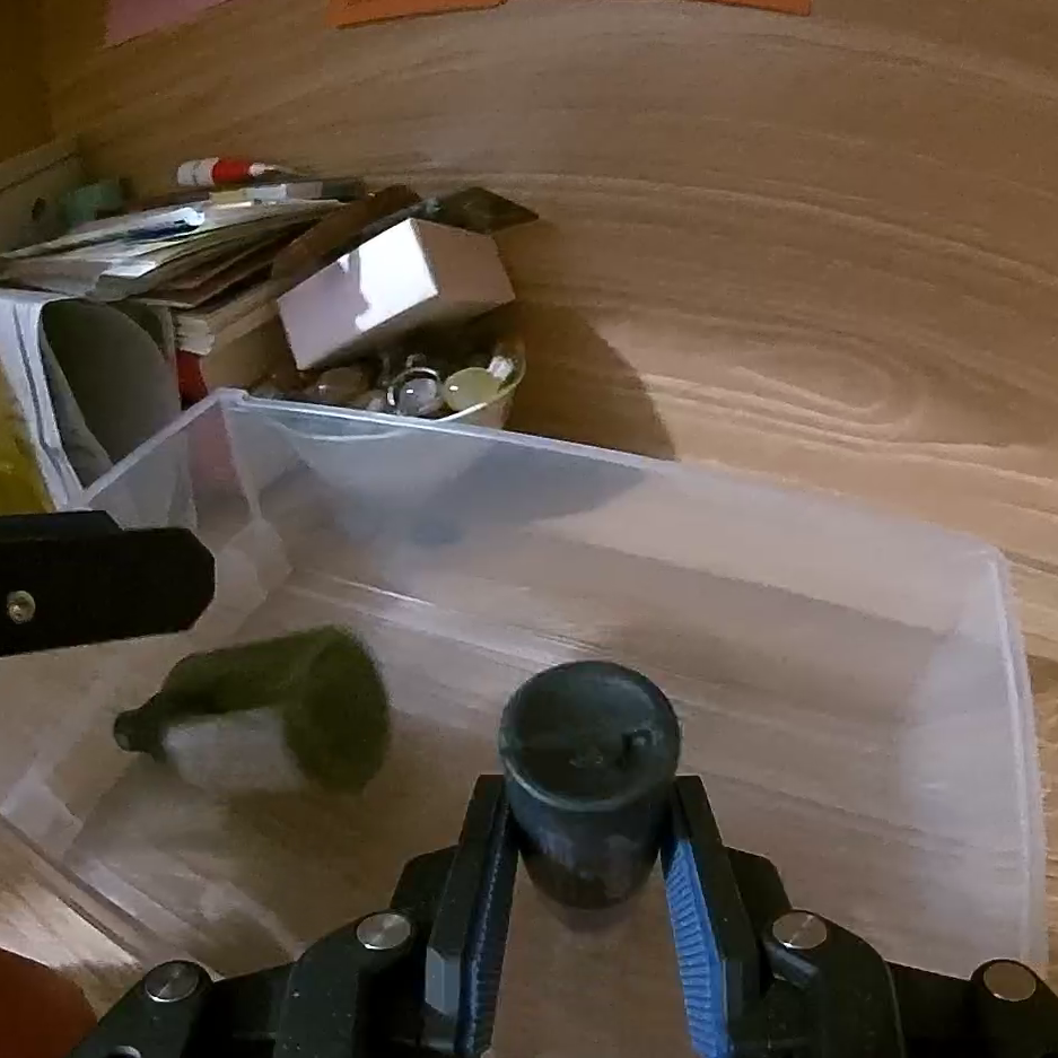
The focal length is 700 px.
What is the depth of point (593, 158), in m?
0.235
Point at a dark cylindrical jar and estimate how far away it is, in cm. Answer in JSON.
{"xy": [589, 783], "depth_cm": 9.5}
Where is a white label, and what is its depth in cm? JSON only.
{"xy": [232, 752], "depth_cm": 15.4}
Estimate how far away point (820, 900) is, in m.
0.168
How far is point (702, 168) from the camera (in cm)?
22.5
